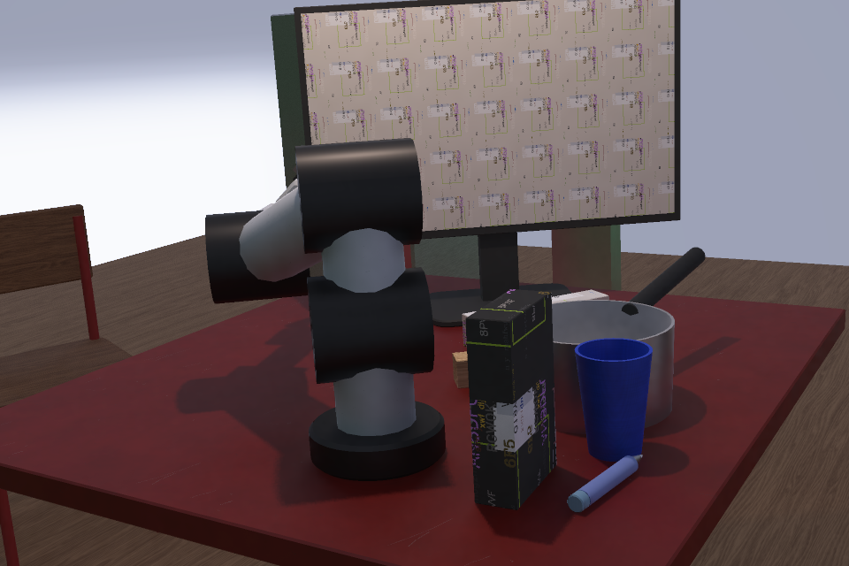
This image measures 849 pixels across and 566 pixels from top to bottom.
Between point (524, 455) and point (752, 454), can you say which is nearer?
point (524, 455)

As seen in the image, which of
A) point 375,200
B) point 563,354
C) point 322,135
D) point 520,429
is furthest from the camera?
point 322,135

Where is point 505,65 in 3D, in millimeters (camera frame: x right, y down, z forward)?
(113, -304, 1429)

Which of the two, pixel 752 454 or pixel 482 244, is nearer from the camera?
pixel 752 454

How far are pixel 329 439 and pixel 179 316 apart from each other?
4136mm

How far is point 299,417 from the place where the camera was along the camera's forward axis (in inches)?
44.16

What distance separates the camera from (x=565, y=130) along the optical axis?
1.457 m

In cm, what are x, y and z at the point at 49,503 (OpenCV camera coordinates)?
(-108.7, 64.0, 297.1)

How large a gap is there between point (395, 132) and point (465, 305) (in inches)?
10.69

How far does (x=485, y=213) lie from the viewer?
1.476 meters

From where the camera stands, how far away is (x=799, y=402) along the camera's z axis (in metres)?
3.393

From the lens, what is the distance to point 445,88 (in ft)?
4.690

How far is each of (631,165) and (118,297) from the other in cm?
437.0

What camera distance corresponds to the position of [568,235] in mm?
2759

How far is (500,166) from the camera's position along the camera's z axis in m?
1.462

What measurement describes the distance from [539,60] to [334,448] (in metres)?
0.712

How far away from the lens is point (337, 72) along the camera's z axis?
141.2 cm
